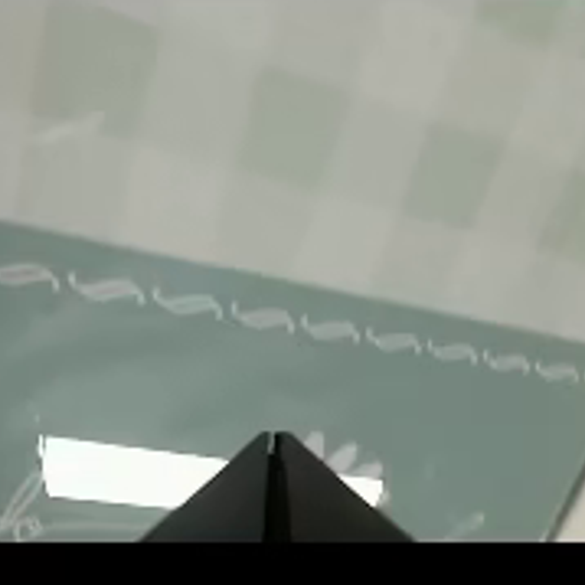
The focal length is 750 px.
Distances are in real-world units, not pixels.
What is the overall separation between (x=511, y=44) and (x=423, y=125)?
53 mm

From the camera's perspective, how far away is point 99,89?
288 mm

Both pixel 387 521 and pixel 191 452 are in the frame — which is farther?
pixel 191 452

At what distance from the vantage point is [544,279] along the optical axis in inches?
16.39

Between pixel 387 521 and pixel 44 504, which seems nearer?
pixel 387 521

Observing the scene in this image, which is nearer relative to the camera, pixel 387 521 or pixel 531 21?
pixel 387 521

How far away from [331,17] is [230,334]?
0.491ft

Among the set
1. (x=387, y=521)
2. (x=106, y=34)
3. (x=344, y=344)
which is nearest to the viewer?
(x=387, y=521)

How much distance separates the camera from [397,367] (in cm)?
40.8

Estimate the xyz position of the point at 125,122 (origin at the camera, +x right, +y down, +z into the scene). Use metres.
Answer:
(-0.066, -0.068, 0.298)

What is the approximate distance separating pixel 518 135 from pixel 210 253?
0.160m

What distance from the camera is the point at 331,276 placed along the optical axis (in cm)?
36.7

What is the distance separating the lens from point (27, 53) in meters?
0.273

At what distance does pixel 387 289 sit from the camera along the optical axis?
38.3 cm

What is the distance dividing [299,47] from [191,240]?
0.306 feet

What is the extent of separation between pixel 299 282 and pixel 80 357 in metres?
0.108

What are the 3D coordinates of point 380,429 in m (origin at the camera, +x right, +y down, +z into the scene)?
(0.050, 0.078, 0.424)

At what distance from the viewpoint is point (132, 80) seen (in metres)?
0.291

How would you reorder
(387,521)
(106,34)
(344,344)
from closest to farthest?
(387,521)
(106,34)
(344,344)

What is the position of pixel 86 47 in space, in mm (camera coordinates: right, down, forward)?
(-77, -92, 280)

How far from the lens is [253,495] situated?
0.150 m

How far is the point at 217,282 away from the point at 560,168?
0.184 meters

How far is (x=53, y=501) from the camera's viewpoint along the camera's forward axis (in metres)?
0.366
